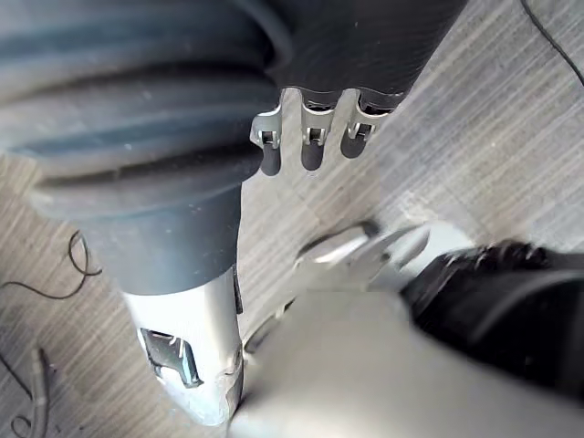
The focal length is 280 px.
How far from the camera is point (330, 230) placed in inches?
24.21

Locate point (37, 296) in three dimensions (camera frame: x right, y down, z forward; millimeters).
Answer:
(-768, 210, 856)

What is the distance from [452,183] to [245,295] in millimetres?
518

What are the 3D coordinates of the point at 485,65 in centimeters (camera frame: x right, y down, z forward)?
(38.4, -31.1, 52.2)

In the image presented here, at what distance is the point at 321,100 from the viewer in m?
0.110

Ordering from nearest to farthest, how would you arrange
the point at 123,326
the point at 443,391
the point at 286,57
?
1. the point at 286,57
2. the point at 443,391
3. the point at 123,326

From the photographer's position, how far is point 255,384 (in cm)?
12.1

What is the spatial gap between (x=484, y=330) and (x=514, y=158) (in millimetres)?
583

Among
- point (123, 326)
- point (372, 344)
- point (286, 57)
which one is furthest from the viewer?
point (123, 326)

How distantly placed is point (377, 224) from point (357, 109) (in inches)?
18.74

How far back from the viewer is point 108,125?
0.101 feet

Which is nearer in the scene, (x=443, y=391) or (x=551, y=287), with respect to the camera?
(x=443, y=391)

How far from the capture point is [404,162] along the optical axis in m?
0.569

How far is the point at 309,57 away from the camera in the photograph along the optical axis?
0.221ft

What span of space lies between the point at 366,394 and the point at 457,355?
41mm

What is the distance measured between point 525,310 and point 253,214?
566 mm

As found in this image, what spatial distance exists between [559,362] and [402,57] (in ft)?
0.389

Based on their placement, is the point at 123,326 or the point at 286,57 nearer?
the point at 286,57

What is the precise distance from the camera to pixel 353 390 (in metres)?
0.095

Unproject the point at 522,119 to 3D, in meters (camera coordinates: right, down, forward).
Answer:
(0.457, -0.209, 0.525)

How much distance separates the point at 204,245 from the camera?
0.043 metres

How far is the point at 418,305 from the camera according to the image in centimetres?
14.1

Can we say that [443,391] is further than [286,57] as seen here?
Yes
